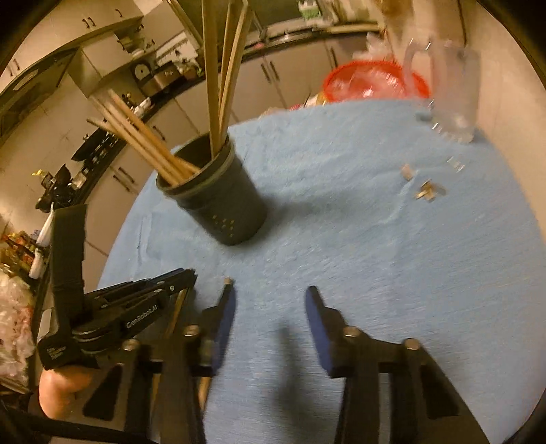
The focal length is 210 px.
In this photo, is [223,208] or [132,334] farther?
[223,208]

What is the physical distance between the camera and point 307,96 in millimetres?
1113

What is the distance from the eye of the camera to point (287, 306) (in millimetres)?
175

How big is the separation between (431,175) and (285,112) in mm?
294

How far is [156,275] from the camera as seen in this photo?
0.837 ft

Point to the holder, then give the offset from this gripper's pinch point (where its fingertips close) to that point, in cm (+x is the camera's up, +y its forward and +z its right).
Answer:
(221, 202), offset (6.7, 5.2, -4.3)

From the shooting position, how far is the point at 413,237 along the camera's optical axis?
161mm

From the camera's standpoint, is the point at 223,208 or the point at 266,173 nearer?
the point at 223,208

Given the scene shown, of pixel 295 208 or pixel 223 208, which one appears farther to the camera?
pixel 295 208

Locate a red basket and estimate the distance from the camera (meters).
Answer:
(372,80), 0.410 meters

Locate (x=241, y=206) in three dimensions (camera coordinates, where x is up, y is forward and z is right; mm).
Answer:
(29, 198, -27)

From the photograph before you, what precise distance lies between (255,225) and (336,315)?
151mm

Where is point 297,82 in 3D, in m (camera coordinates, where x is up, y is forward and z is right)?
(0.951, 1.030, 0.176)

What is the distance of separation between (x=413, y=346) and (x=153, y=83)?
1725 millimetres

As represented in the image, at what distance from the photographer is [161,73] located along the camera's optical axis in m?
0.979

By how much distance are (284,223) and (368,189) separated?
0.329ft

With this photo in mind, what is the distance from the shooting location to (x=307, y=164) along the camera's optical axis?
26.0 centimetres

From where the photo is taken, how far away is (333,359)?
0.214 feet

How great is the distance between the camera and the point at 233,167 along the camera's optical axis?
0.173m

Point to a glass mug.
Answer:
[454, 92]
